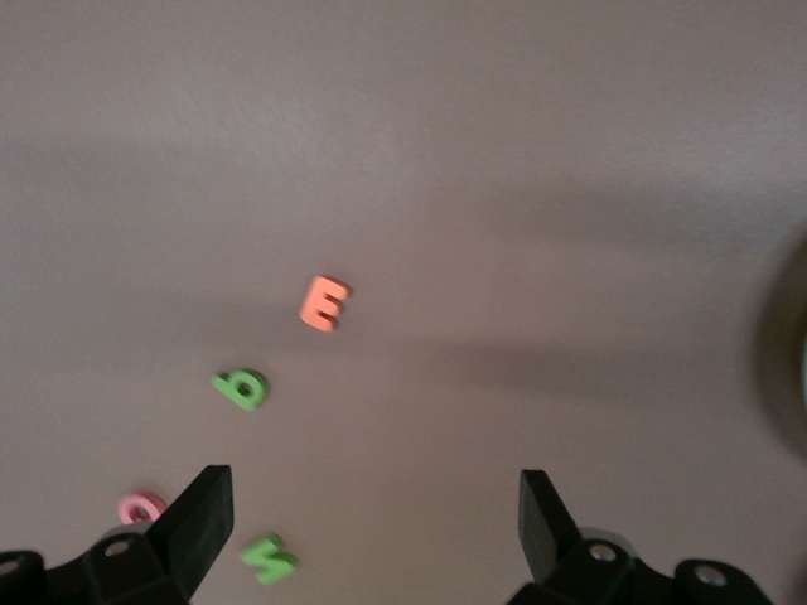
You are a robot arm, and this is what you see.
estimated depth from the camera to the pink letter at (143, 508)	36.3 cm
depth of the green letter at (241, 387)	32.5 cm
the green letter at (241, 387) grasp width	3.1 cm
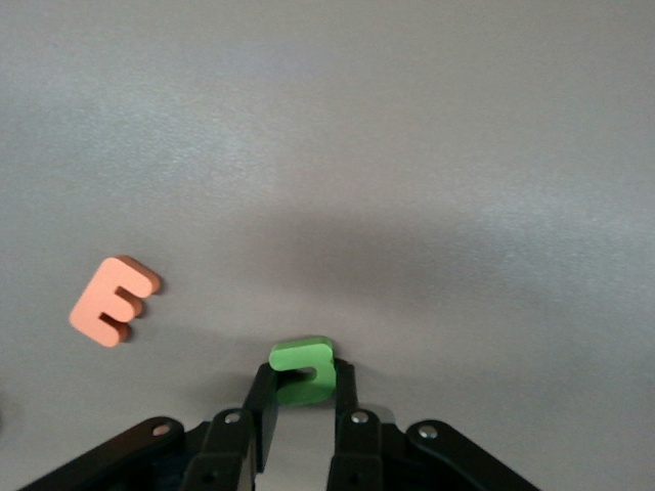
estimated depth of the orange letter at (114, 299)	14.5 cm
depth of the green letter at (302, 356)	15.0 cm
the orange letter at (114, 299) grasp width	2.1 cm
